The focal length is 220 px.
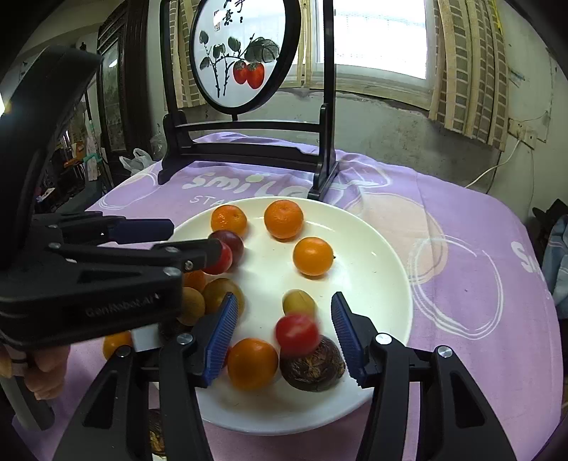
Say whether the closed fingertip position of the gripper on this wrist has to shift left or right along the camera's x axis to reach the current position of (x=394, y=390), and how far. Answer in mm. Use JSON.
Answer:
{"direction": "right", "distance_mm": 32}

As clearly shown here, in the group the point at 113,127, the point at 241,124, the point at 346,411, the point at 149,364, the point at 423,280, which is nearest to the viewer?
the point at 149,364

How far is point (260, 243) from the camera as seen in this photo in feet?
0.847

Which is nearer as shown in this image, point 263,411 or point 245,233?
point 263,411

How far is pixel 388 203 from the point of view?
0.299 metres

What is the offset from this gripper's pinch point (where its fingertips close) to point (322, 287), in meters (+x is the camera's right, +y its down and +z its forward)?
(0.035, 0.008, 0.079)

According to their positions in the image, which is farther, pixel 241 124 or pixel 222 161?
pixel 222 161

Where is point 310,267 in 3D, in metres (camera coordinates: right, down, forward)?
(0.024, 0.024, 0.203)

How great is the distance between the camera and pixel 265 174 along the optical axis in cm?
39.3

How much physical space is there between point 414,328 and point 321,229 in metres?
0.154

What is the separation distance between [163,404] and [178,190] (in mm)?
391

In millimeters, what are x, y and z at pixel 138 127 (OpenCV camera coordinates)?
(-999, -785, 1098)

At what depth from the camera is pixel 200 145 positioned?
1.365 ft

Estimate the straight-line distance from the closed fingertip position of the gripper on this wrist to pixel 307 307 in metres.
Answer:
0.047

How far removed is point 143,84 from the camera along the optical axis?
0.935 m

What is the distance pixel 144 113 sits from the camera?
3.565 ft

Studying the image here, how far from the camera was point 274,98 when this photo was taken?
0.859 metres

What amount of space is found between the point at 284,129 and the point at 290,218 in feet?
0.576

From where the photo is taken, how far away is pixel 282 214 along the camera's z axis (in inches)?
9.50

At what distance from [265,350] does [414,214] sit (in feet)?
0.882

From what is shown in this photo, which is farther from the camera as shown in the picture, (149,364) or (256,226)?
(256,226)

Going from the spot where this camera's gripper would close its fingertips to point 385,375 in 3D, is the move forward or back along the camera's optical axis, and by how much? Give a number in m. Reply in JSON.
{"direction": "back", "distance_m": 0.072}

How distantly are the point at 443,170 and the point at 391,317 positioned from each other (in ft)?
3.006

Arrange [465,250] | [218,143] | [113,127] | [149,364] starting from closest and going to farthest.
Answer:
[149,364], [465,250], [218,143], [113,127]

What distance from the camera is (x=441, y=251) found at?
0.736 ft

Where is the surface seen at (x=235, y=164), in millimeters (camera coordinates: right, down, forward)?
(-102, -160, 426)

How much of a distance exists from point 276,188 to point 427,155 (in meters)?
0.788
